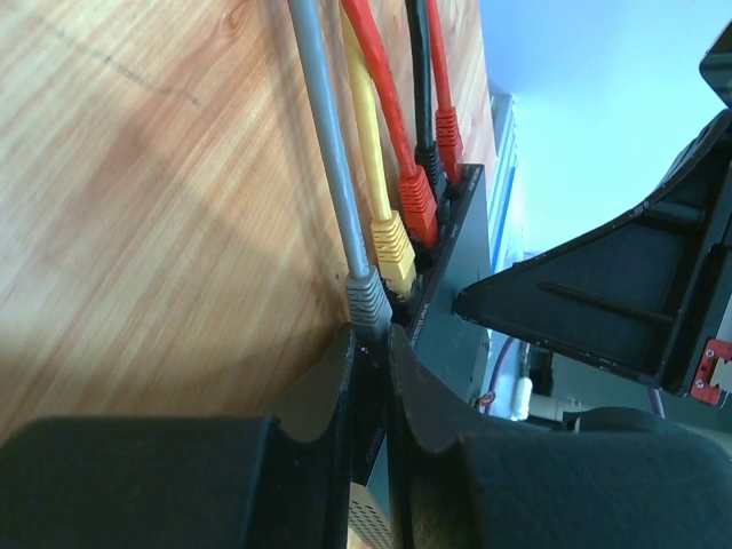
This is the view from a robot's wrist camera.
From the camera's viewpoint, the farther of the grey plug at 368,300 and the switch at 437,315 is the switch.
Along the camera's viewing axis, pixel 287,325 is 13cm out.
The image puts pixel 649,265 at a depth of 16cm.
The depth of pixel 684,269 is 16cm.
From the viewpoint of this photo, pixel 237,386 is 11cm away.
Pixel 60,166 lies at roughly 7cm from the camera.
